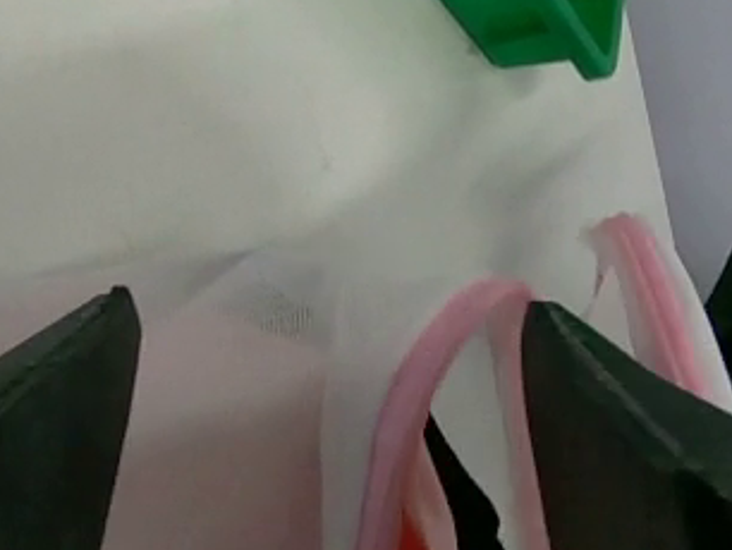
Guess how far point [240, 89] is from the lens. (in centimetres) 34.1
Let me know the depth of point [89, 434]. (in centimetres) 12.5
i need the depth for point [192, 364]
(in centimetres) 30.9
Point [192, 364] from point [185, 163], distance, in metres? 0.068
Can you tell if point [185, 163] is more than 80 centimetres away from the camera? No
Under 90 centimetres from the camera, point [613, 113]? Yes
